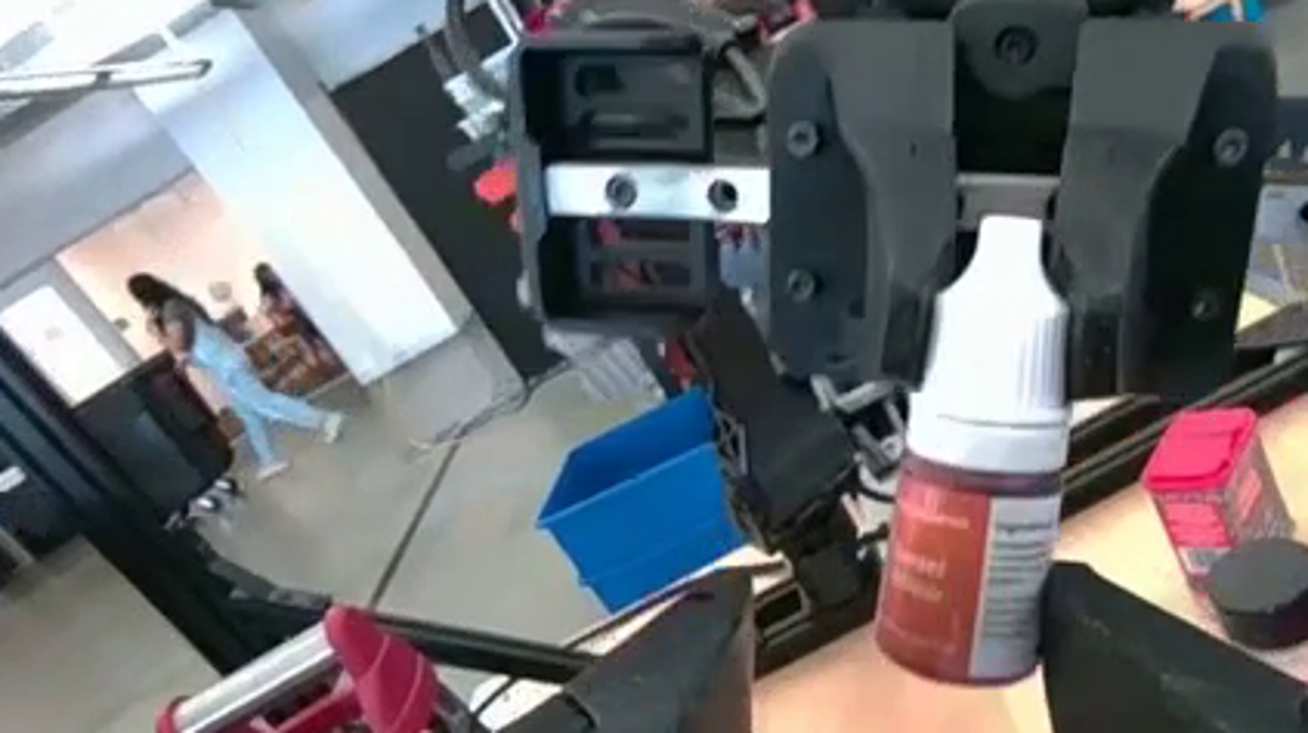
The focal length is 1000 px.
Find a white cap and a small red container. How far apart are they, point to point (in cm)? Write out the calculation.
White cap: at (991, 412), depth ≈ 10.3 cm
Small red container: at (1210, 480), depth ≈ 51.1 cm
Offset across the image ≈ 19.6 cm
Depth offset = 51.1 - 10.3 = 40.8 cm
Straight-line distance = √(offset across the image² + depth offset²) = √(19.6² + 40.8²) = 45.3 cm
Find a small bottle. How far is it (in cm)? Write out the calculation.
Pixel: (978, 521)
Edges: (950, 682), (1026, 221)
Apparent size = √((1026 - 950)² + (682 - 221)²) = 467 px
True size ≈ 4.9 cm
Depth = focal length × true size / apparent size = 1000 × 4.9 / 467 = 10.5 cm
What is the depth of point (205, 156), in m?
4.753
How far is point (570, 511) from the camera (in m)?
2.367
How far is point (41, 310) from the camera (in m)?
4.751
